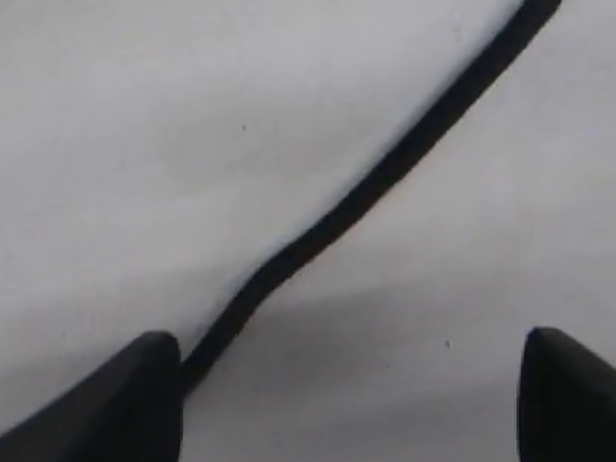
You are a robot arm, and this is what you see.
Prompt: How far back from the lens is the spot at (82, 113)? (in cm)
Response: 17.4 centimeters.

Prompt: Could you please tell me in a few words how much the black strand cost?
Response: Sorry, the photo can't tell.

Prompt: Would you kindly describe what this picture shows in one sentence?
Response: A black cord-like strand runs diagonally across a pale surface with a few small dark specks, and two blurry dark gripper fingers are visible at the bottom corners.

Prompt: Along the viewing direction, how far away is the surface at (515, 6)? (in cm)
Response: 17.8 centimeters.

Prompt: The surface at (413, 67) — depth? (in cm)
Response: 17.8 centimeters.

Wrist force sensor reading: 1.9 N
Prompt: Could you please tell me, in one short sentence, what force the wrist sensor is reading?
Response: The wrist force sensor reads 1.9 N.

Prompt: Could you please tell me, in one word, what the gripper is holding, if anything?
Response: Nothing

